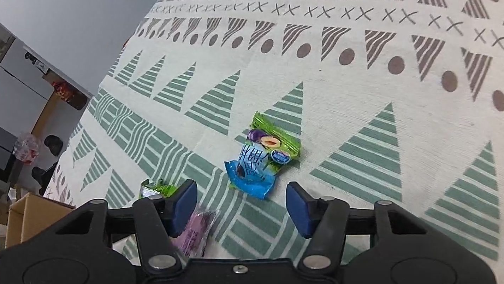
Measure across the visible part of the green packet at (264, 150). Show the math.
True size ≈ 5.6 cm
Edges: (238, 187), (281, 128)
Size in pixels = sqrt((281 - 238)^2 + (187 - 128)^2) = 73 px
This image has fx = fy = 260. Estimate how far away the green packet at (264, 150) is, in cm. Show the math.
Distance = focal length * true size / size in pixels = 260 * 5.6 / 73 = 19.9 cm
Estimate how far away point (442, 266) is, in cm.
4.3
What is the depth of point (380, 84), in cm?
18.7
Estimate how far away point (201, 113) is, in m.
0.287
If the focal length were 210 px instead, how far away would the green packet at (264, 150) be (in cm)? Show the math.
Distance = focal length * true size / size in pixels = 210 * 5.6 / 73 = 16.1 cm
